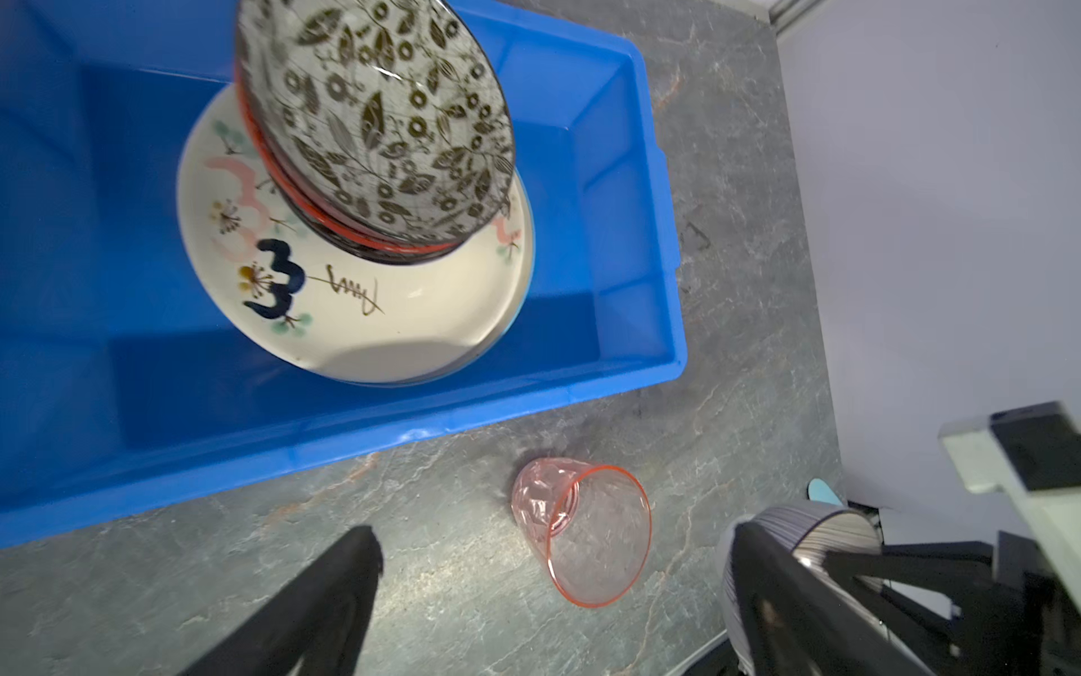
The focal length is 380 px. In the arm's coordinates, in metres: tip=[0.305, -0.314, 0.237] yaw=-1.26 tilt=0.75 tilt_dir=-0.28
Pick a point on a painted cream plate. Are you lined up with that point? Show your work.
Painted cream plate: pixel (358, 320)
Where the gripper would land if lowered vertically: (408, 443)
Offset right in the image: about -0.039 m
Offset up in the image: about 0.080 m
Image right, in the arm's axes = (cos(yaw), sin(yaw)) = (cos(-1.26), sin(-1.26)) = (0.306, -0.952)
Image up, in the arm's axes = (-sin(yaw), cos(yaw)) = (0.952, 0.306)
Move = offset right * image right + offset up * image up = -0.039 * (0.306, -0.952) + 0.080 * (0.952, 0.306) = (0.064, 0.062) m
Target = tip + move = (0.305, -0.314) + (0.064, 0.062) = (0.369, -0.252) m
Distance to move = sqrt(0.064^2 + 0.062^2) = 0.089 m
Lined up (within 0.02 m)? 0.089 >= 0.02, so no
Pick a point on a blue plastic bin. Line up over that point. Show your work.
Blue plastic bin: pixel (152, 412)
Where the gripper would land if lowered vertically: (408, 443)
Offset right in the image: about -0.144 m
Offset up in the image: about 0.027 m
Image right, in the arm's axes = (cos(yaw), sin(yaw)) = (cos(-1.26), sin(-1.26)) = (0.306, -0.952)
Image up, in the arm's axes = (-sin(yaw), cos(yaw)) = (0.952, 0.306)
Move = offset right * image right + offset up * image up = -0.144 * (0.306, -0.952) + 0.027 * (0.952, 0.306) = (-0.018, 0.145) m
Target = tip + move = (0.305, -0.314) + (-0.018, 0.145) = (0.287, -0.169) m
Distance to move = sqrt((-0.018)^2 + 0.145^2) = 0.146 m
Lined up already (within 0.02 m)? 0.146 >= 0.02, so no
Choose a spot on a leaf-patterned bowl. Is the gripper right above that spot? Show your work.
Leaf-patterned bowl: pixel (377, 102)
Where the gripper would land if lowered vertically: (408, 443)
Offset right in the image: about -0.038 m
Offset up in the image: about 0.182 m
Image right, in the arm's axes = (cos(yaw), sin(yaw)) = (cos(-1.26), sin(-1.26)) = (0.306, -0.952)
Image up, in the arm's axes = (-sin(yaw), cos(yaw)) = (0.952, 0.306)
Move = offset right * image right + offset up * image up = -0.038 * (0.306, -0.952) + 0.182 * (0.952, 0.306) = (0.162, 0.092) m
Target = tip + move = (0.305, -0.314) + (0.162, 0.092) = (0.467, -0.222) m
Distance to move = sqrt(0.162^2 + 0.092^2) = 0.186 m
Lined up (within 0.02 m)? 0.186 >= 0.02, so no
